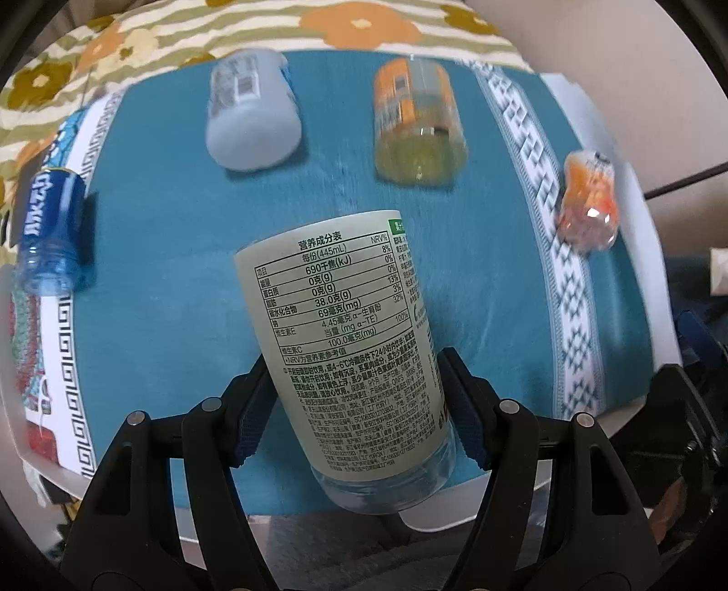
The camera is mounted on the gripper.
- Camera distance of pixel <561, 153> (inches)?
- I'd say 9.2 inches.
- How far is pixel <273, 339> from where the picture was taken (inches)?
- 2.7 inches, roughly.
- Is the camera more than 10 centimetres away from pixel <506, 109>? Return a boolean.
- true
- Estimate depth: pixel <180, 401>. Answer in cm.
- 14.1 centimetres or so.
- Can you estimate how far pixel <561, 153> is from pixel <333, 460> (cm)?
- I'd say 34.5 centimetres.
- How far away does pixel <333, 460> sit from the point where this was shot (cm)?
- 7.1 centimetres.
